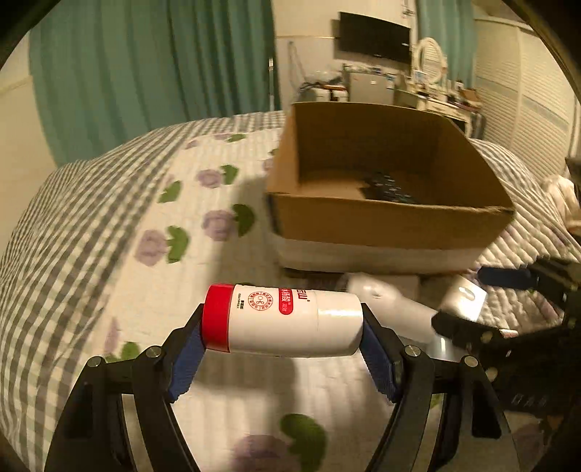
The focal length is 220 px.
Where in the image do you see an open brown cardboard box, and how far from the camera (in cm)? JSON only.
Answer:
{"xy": [385, 222], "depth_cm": 14.0}

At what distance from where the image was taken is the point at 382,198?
0.25 m

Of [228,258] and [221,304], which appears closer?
[221,304]

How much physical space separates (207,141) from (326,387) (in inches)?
16.75

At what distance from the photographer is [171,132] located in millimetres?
399

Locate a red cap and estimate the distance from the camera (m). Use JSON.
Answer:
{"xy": [217, 318], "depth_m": 0.092}

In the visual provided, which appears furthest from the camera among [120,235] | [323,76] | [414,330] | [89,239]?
[323,76]

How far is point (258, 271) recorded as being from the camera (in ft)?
0.72

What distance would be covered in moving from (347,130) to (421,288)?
0.22 meters

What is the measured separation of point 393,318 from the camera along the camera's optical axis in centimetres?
14.7

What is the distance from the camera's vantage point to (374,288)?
0.15 metres

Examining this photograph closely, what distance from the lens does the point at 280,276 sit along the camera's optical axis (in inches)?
8.55

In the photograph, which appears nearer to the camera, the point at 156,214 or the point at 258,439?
the point at 258,439

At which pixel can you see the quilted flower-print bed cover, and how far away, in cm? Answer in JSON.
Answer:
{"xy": [153, 225], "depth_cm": 22.5}

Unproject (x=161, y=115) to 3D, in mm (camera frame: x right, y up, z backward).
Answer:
(-914, 1011, -1298)

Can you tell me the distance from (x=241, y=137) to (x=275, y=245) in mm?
307

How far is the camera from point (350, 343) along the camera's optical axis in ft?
0.31

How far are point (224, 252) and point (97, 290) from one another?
139mm

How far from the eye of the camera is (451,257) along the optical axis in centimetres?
16.3

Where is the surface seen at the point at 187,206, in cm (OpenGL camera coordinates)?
(-11.8, 5.3, -26.1)
